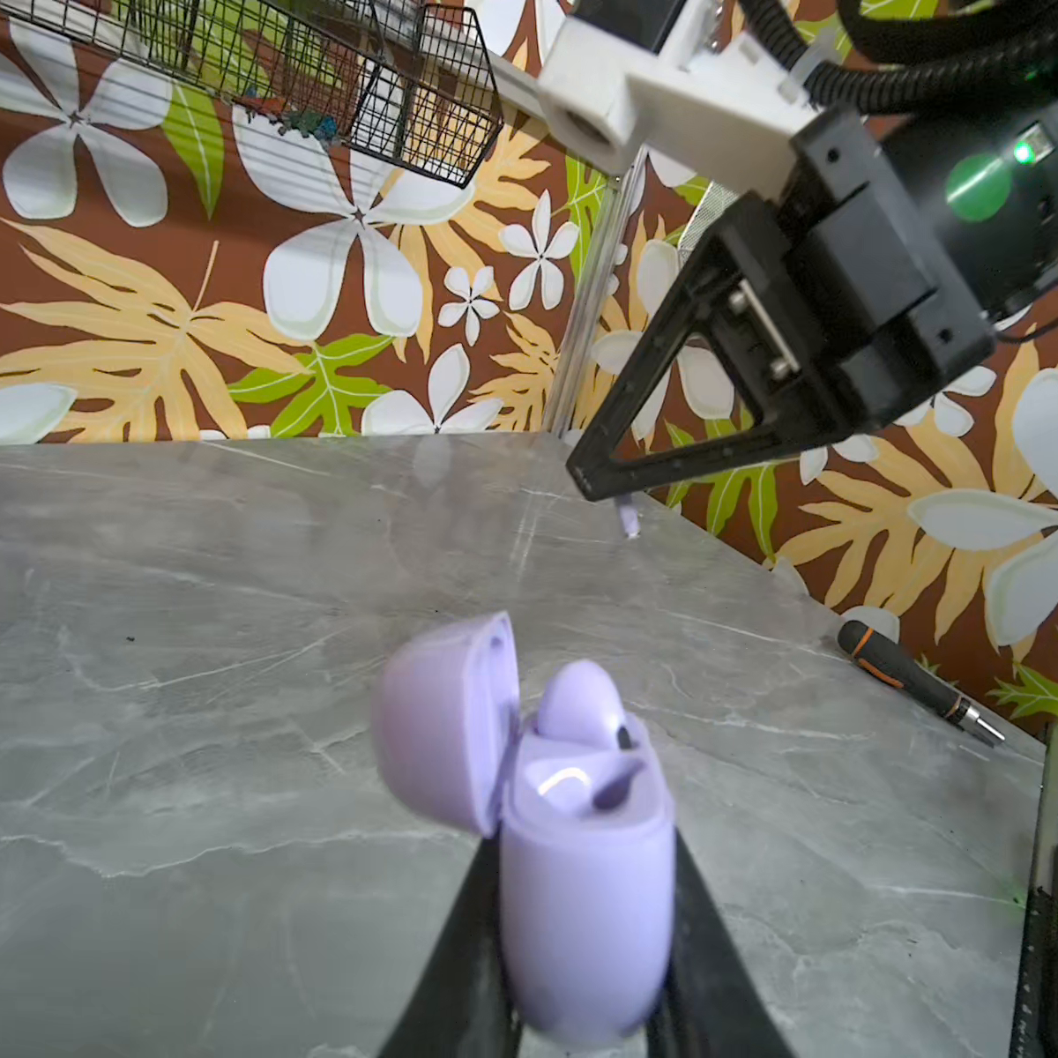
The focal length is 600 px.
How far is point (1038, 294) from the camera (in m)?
0.161
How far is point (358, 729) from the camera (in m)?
0.339
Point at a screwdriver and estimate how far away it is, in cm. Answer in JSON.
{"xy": [877, 655], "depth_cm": 57.2}
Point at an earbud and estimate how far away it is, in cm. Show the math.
Location: (577, 703)
Edges: (543, 694), (623, 710)
Size in pixels = sqrt((623 - 543)^2 + (710 - 694)^2) = 82 px
Physical size: about 1.2 cm
Depth = focal length * physical size / size in pixels = 600 * 1.2 / 82 = 8.8 cm
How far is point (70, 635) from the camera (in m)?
0.333
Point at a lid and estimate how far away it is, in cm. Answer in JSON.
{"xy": [449, 696], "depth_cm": 7.5}
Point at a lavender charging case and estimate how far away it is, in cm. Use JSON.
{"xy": [577, 806], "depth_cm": 7.3}
